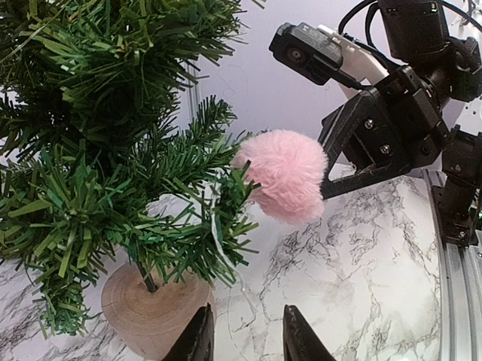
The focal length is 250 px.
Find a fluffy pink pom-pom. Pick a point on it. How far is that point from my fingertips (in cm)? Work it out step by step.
Where the fingertips would meet: at (248, 317), depth ≈ 9.3 cm
Fluffy pink pom-pom: at (288, 161), depth ≈ 13.7 cm
Forward = object depth − fingertip depth = 13.7 − 9.3 = 4.4 cm
Right of the fingertips ≈ 2.2 cm
Down from the fingertips ≈ -6.6 cm
Distance = √(forward² + right² + down²) = √(4.4² + 2.2² + (-6.6)²) = 8.2 cm
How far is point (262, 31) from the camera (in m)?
0.620
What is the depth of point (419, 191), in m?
0.439
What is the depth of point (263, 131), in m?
0.762
